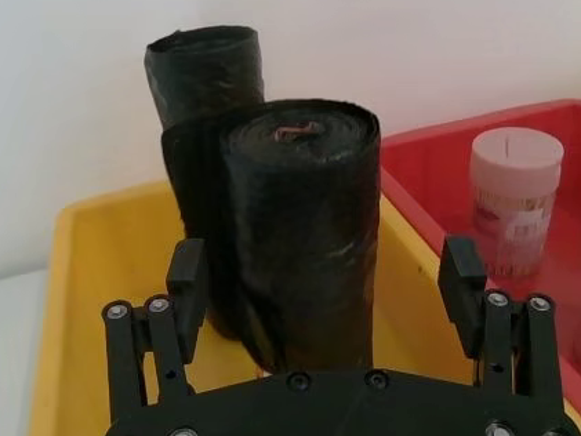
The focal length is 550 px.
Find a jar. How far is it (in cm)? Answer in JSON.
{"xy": [515, 160], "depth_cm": 30.2}
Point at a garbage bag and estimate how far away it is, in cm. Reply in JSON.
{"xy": [275, 180], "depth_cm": 14.0}
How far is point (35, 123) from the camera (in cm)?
33.1
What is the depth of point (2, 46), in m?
0.301
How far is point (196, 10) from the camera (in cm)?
32.5
